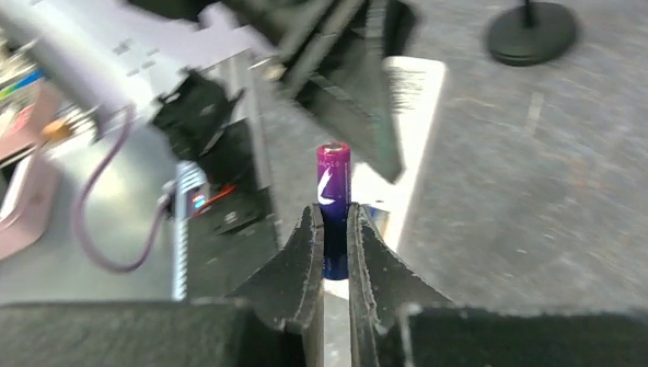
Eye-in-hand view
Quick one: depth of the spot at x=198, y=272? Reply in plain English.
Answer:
The spot at x=198, y=272 lies at roughly 54.5 cm from the camera.
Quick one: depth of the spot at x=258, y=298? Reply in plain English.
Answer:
The spot at x=258, y=298 lies at roughly 7.8 cm from the camera.
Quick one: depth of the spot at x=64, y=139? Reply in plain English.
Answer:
The spot at x=64, y=139 lies at roughly 89.5 cm from the camera.
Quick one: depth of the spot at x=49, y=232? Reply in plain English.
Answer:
The spot at x=49, y=232 lies at roughly 71.4 cm from the camera.
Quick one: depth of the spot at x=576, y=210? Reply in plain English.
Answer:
The spot at x=576, y=210 lies at roughly 41.7 cm from the camera.
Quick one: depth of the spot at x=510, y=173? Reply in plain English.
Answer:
The spot at x=510, y=173 lies at roughly 46.9 cm from the camera.
